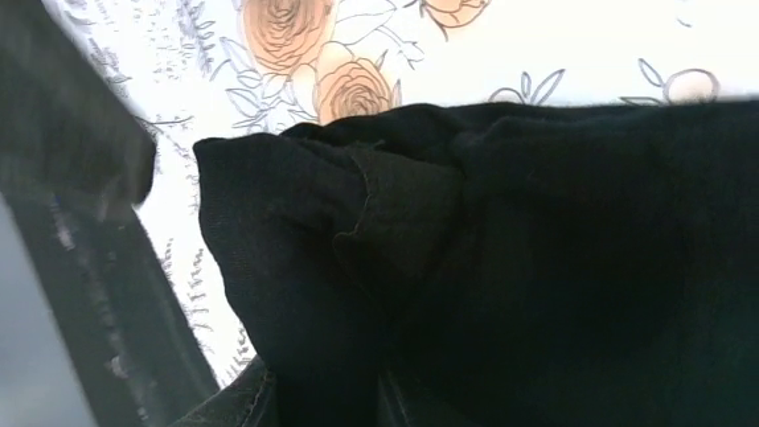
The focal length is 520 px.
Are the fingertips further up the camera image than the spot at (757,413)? yes
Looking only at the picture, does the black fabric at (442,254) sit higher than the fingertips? yes
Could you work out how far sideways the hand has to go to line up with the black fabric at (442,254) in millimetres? 23 mm right
